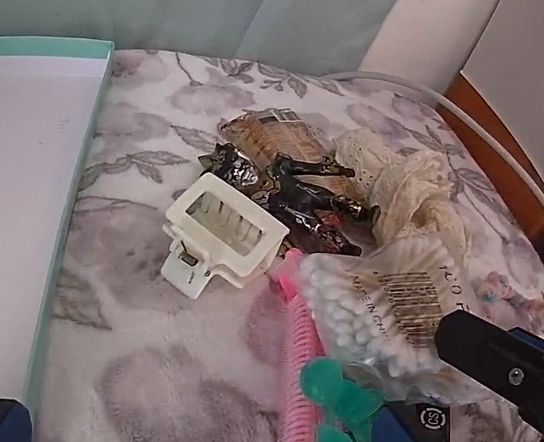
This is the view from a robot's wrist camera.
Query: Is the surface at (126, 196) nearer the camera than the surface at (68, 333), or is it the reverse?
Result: the surface at (68, 333)
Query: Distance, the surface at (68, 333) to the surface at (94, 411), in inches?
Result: 1.4 inches
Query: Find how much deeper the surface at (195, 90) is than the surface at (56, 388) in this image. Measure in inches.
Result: 7.1 inches
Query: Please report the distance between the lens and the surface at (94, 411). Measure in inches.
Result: 5.7 inches
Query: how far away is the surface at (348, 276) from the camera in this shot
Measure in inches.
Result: 6.3 inches
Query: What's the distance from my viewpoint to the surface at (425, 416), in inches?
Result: 6.2 inches
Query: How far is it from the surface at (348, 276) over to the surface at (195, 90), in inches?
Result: 8.7 inches
